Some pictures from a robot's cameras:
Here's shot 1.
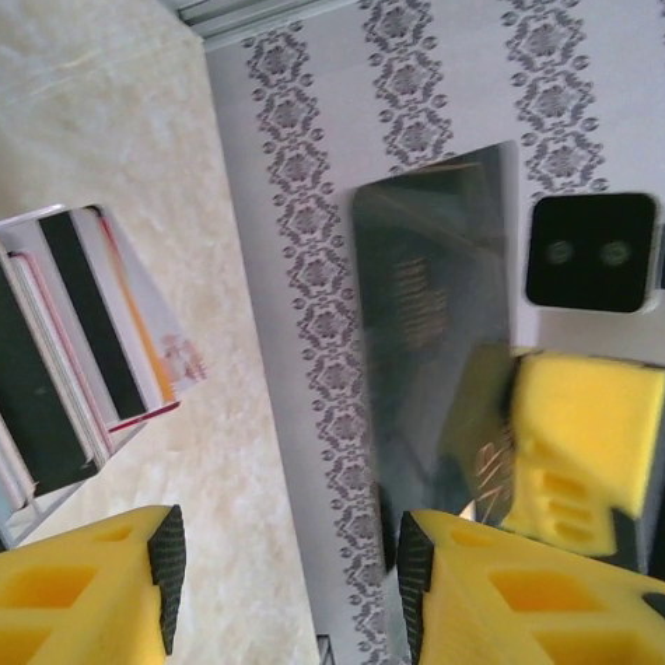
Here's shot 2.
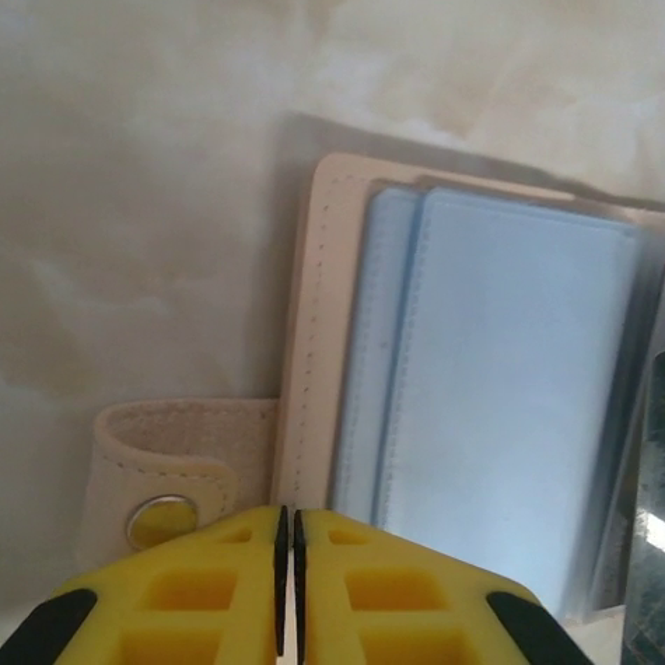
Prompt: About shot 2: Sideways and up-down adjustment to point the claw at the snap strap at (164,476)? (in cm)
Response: Getting the TCP in line with the snap strap at (164,476) takes 2.0 centimetres to the left and 1.4 centimetres up.

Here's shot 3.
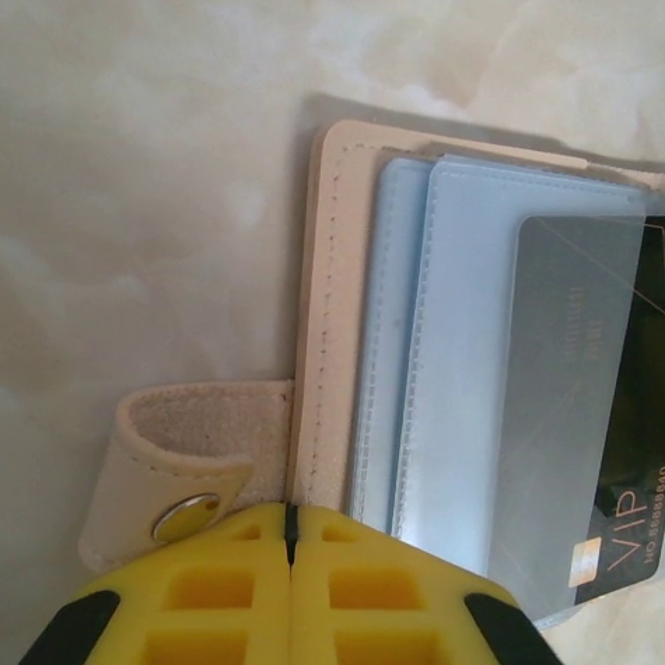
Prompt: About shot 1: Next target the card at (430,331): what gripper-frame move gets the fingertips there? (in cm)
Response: The three-part move needed to put the fingertips on the card at (430,331) is 2.3 centimetres to the right, 3.2 centimetres up and 1.4 centimetres forward.

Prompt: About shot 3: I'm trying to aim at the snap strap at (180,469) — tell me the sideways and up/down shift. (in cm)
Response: Pointing the fingers straight at the snap strap at (180,469) calls for a shift of 1.6 centimetres to the left and 2.2 centimetres up.

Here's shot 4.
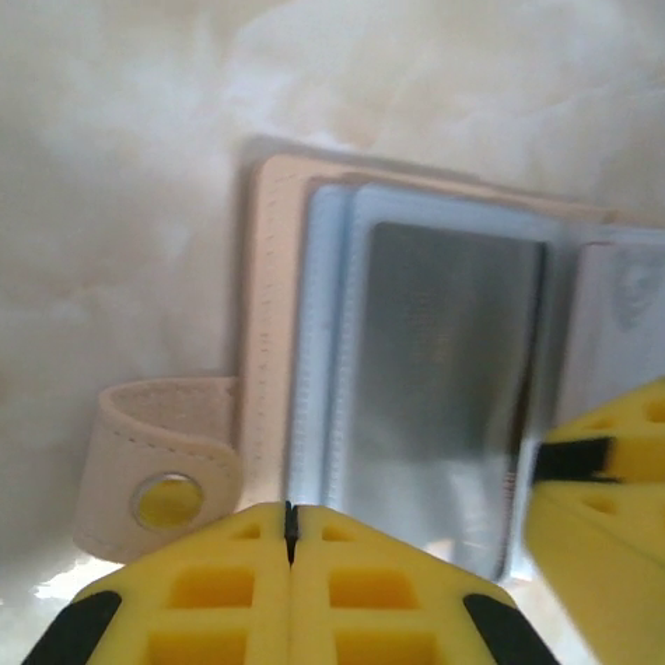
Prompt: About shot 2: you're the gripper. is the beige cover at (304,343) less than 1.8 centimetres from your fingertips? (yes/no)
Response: no

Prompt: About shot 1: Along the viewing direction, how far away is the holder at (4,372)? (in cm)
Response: The camera sees the holder at (4,372) at a depth of 18.3 centimetres.

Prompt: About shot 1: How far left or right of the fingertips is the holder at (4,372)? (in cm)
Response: The left-right offset of the holder at (4,372) with respect to the end effector is 9.6 centimetres to the left.

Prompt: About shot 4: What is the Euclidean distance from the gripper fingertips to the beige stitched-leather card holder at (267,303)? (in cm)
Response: The Euclidean distance from the gripper fingertips to the beige stitched-leather card holder at (267,303) is 4.1 centimetres.

